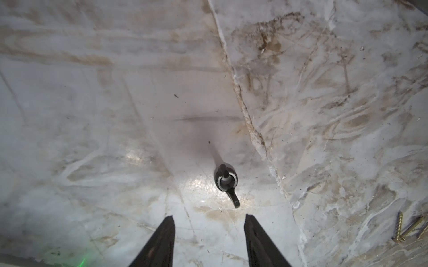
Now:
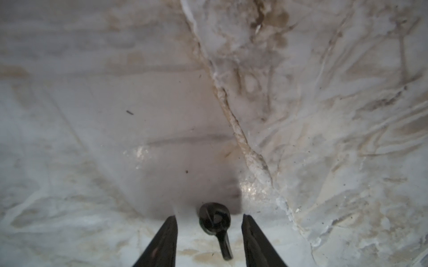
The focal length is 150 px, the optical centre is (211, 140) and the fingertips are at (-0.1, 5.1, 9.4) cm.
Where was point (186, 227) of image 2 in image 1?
[204, 187]
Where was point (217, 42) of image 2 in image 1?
[238, 56]
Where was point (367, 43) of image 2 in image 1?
[325, 66]
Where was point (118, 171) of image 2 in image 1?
[160, 138]
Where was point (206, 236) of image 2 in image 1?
[219, 192]
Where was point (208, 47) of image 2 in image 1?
[232, 58]
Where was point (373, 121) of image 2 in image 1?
[331, 116]
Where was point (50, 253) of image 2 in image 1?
[93, 206]
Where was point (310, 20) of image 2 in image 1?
[293, 49]
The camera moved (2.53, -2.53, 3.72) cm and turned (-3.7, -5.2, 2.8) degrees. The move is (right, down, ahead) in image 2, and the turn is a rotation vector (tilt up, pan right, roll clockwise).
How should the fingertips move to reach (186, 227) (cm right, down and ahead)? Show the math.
Same point in image 1: (204, 187)
Lens distortion: small
With the camera's turn undone = (204, 187) rotated by (3.7, 5.2, -2.8) degrees = (220, 177)
Shift in y = 177 - 227 = -50 px
Pixels from centre = 177 - 140 = 37 px
Depth = (focal length × move down - pixels from centre × move ahead) / shift = (150 × (-2.53) - 37 × 3.72) / (-50) = (-379.5 - 137.64) / (-50) = -517.14 / (-50) = 10.3 cm
Right of the camera ≈ -1.7 cm
Down from the camera ≈ 5.6 cm
From the fingertips = (right, down, depth) - fingertips = (-1.7, 5.6, 10.3) - (-0.1, 5.1, 9.4) = (-1.6, 0.5, 0.9) cm
Is that point where the fingertips would close? maybe
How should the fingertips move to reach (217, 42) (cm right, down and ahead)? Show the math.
Same point in image 1: (238, 56)
Lens distortion: small
With the camera's turn undone = (238, 56) rotated by (3.7, 5.2, -2.8) degrees = (249, 39)
Shift in x = 249 - 217 = 32 px
Pixels from centre = 249 - 211 = 38 px
Depth = (focal length × move right - pixels from centre × move ahead) / shift = (150 × 2.53 - 38 × 3.72) / 32 = (379.5 - 141.36) / 32 = 238.14 / 32 = 7.4 cm
Right of the camera ≈ 0.3 cm
Down from the camera ≈ -4.6 cm
From the fingertips = (right, down, depth) - fingertips = (0.3, -4.6, 7.4) - (-0.1, 5.1, 9.4) = (0.4, -9.7, -2.0) cm
Is that point where the fingertips would close? no
